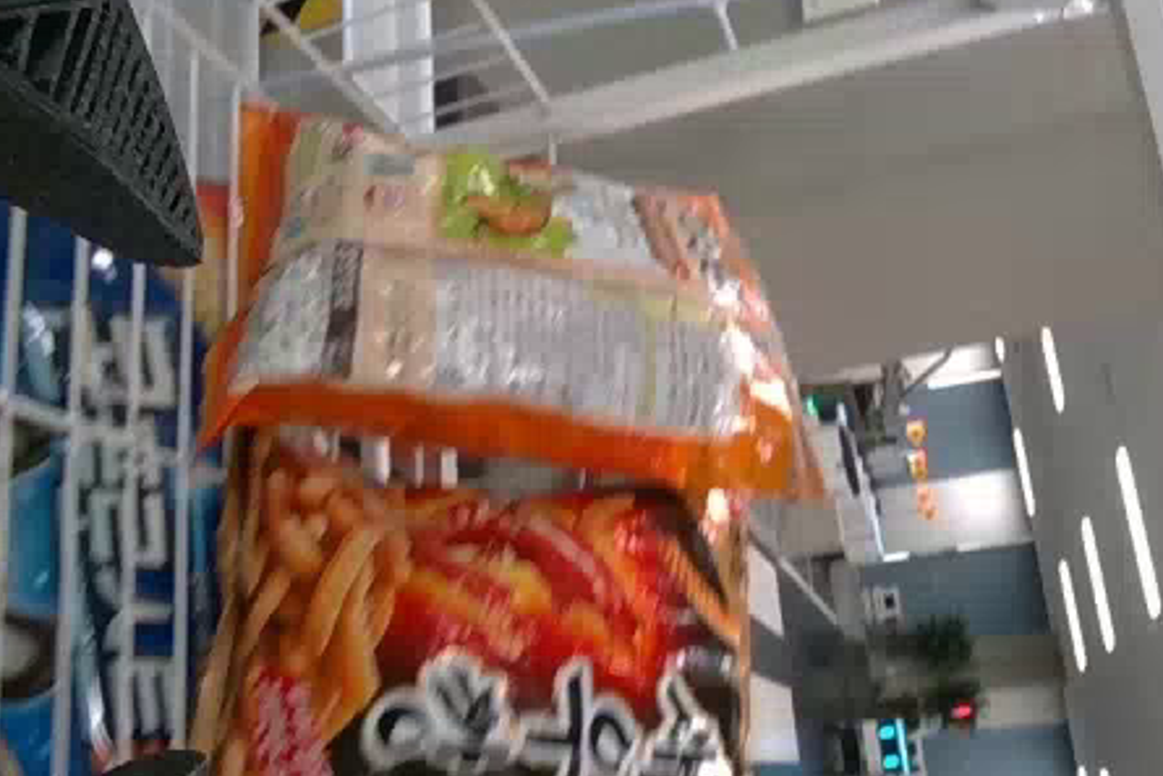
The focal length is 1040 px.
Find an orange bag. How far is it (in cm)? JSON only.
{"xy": [474, 301], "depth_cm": 36.0}
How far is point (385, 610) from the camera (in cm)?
33.2
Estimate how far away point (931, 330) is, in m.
2.028
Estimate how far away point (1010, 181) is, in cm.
161.0
